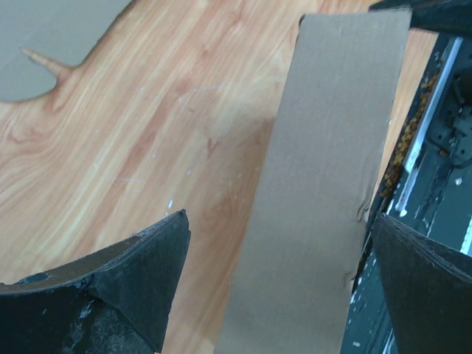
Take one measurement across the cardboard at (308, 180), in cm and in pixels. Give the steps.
True size ≈ 5.9 cm
Edge pixels: (263, 170), (371, 195)
Size in the image = √((371 − 263)² + (195 − 170)²) = 111 px
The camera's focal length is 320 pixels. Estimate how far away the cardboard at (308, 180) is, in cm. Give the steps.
Distance from the camera = focal length × true size / size in the image = 320 × 5.9 / 111 = 17.0 cm
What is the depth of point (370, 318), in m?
0.376
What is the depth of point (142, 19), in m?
0.353
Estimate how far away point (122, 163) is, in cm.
32.9
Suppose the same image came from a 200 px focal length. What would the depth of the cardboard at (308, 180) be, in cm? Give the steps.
Distance from the camera = focal length × true size / size in the image = 200 × 5.9 / 111 = 10.6 cm
